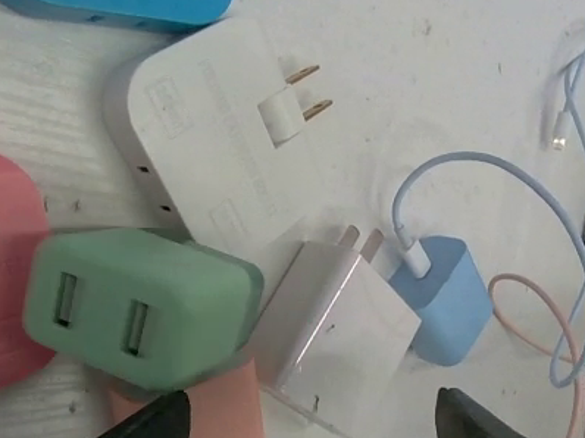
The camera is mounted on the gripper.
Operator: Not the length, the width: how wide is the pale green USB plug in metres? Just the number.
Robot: 0.050
